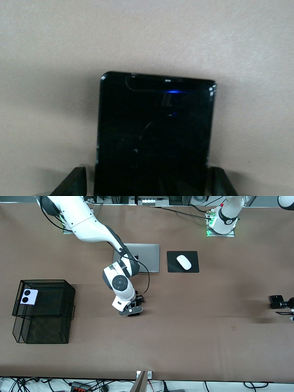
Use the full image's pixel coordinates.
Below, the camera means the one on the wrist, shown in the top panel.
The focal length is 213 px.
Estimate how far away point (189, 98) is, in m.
0.126
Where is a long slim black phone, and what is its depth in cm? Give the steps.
Position in the image: (155, 144)
Edge pixels: (96, 148), (208, 154)
Span in pixels = √((208 - 96)² + (154 - 148)²) = 112 px
True span ≈ 7.0 cm
Depth = focal length × true span / span in pixels = 213 × 7.0 / 112 = 13.3 cm
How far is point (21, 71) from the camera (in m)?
0.144
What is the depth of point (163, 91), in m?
0.127
